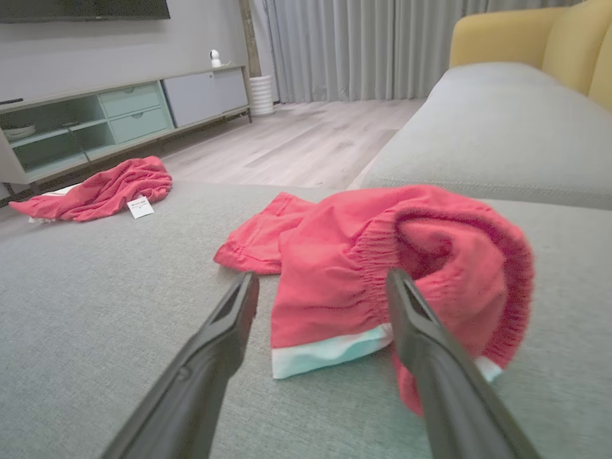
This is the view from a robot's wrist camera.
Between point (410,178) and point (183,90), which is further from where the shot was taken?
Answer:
point (183,90)
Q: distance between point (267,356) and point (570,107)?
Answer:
102 cm
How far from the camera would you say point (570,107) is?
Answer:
80 cm
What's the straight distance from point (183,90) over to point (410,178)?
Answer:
230 cm
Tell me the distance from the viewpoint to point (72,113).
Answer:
185 cm
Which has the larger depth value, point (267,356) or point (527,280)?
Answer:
point (267,356)
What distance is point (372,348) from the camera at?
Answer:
17 cm
